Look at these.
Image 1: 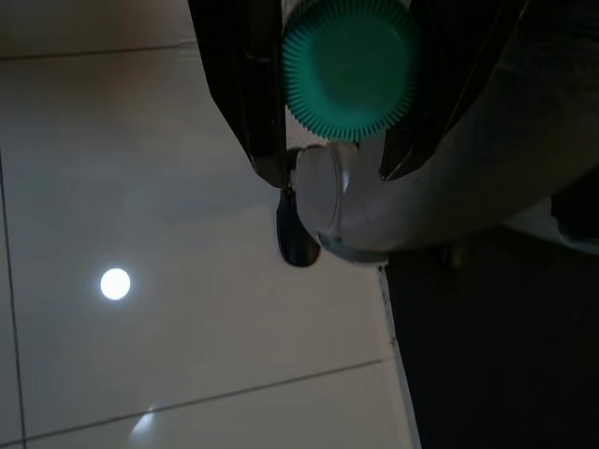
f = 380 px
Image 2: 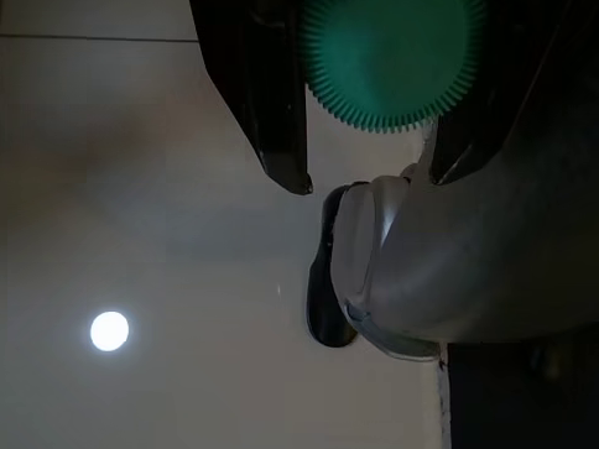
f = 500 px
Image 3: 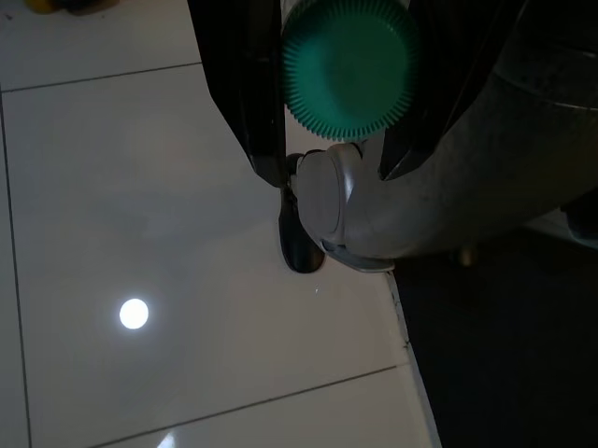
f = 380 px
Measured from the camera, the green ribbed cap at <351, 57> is 7.4 centimetres away.
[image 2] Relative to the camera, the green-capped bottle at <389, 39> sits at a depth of 7.0 centimetres.
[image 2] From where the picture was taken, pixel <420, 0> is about 6.5 centimetres away.
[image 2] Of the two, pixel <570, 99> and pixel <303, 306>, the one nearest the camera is pixel <570, 99>.
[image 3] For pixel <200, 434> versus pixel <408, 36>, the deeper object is pixel <200, 434>.
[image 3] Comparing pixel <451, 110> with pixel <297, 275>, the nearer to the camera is pixel <451, 110>.
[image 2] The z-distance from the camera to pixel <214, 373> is 56.0 centimetres.
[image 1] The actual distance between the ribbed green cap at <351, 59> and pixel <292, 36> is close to 1.3 centimetres.
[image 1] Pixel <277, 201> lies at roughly 60.4 centimetres from the camera.
